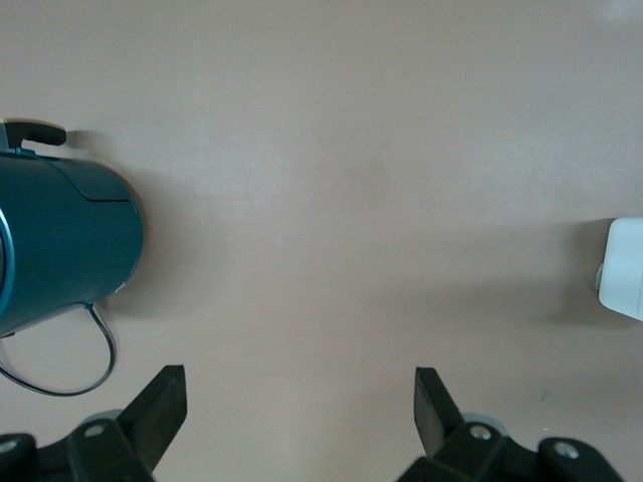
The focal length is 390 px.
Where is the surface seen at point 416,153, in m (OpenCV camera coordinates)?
(0.141, -0.141, 0.596)

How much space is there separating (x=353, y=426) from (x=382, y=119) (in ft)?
1.628

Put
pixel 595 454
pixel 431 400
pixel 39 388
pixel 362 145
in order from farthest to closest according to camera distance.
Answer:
pixel 39 388
pixel 362 145
pixel 431 400
pixel 595 454

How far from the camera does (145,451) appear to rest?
0.125m

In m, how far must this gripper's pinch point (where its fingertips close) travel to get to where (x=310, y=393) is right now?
0.511

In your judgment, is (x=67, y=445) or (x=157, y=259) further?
(x=157, y=259)

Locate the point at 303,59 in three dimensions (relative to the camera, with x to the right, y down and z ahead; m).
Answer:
(-0.032, -0.284, 0.592)

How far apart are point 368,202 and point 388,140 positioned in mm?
100

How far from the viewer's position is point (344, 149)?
0.601 metres

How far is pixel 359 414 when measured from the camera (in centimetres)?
64.1

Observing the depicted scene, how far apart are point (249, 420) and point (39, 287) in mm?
385

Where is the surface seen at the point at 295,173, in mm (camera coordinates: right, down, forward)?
(-45, -113, 609)

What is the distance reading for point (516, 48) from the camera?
575 mm

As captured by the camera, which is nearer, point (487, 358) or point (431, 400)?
point (431, 400)

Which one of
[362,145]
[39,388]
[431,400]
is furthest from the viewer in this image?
[39,388]

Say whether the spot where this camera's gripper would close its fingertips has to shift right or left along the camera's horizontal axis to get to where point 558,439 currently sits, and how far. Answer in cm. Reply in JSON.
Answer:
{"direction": "right", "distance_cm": 7.2}

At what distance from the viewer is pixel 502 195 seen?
0.596 metres

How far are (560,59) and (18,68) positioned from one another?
839mm

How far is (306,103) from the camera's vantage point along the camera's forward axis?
1.963ft

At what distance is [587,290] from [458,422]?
24.17 inches

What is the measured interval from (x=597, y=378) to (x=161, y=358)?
2.330 ft

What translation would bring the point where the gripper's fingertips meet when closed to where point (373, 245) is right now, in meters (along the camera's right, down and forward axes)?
(0.087, -0.062, 0.449)

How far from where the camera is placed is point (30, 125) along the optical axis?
0.544m

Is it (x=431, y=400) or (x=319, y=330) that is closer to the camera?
(x=431, y=400)

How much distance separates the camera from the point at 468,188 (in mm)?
598

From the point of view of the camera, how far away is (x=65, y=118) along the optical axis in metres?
0.620

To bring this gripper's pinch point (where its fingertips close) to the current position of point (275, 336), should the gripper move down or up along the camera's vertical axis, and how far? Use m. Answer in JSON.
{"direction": "down", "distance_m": 0.087}
